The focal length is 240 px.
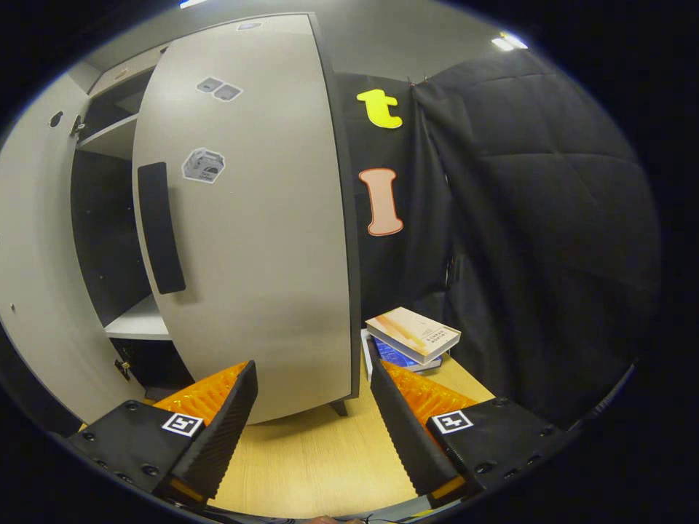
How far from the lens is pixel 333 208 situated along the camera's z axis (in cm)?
26.9

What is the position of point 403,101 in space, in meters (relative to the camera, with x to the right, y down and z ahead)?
(0.304, -0.880, 0.843)

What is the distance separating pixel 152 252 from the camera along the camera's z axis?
0.159m

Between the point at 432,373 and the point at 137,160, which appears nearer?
the point at 137,160

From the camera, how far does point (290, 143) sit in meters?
0.227

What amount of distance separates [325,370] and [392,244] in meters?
0.714

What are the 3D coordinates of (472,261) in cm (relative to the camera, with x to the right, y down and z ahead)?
(53.7, -0.5, 90.2)

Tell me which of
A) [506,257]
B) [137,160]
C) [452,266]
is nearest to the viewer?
[137,160]

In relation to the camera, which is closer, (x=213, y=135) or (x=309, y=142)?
(x=213, y=135)

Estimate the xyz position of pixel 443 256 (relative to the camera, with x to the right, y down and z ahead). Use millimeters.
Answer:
(429, -29, 982)

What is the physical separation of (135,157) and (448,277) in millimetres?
1128

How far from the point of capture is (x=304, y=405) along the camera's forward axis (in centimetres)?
33.1

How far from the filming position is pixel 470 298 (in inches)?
36.21

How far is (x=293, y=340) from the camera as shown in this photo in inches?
11.28

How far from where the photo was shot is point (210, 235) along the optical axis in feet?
0.695

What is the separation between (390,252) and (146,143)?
0.901 metres

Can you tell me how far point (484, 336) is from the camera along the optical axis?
83.4cm

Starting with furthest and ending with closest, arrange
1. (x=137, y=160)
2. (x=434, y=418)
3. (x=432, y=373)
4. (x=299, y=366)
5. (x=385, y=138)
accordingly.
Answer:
(x=385, y=138)
(x=432, y=373)
(x=299, y=366)
(x=137, y=160)
(x=434, y=418)

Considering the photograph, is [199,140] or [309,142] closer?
[199,140]

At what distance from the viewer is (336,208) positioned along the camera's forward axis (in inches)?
10.66

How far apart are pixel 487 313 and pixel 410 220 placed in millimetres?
566

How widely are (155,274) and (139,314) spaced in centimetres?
33.6

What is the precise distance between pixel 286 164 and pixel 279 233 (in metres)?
0.092
